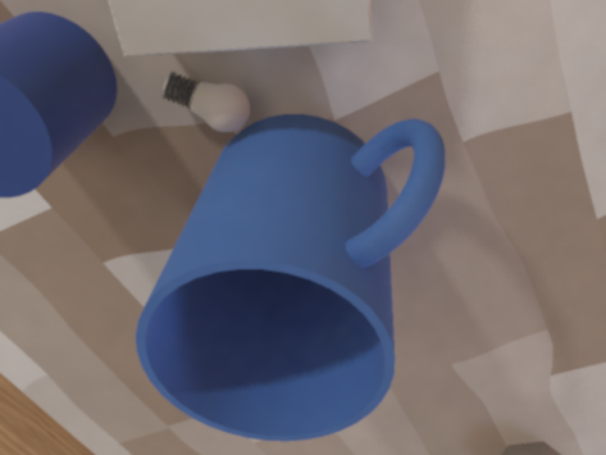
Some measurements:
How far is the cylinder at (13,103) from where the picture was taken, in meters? 0.179 m.
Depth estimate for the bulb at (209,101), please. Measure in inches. 8.5 in.
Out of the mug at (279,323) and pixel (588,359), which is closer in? The mug at (279,323).
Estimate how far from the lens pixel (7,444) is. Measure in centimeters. 64.9 cm.
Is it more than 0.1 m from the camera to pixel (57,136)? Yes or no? Yes.
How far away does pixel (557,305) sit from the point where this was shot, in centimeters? 27.6 cm.
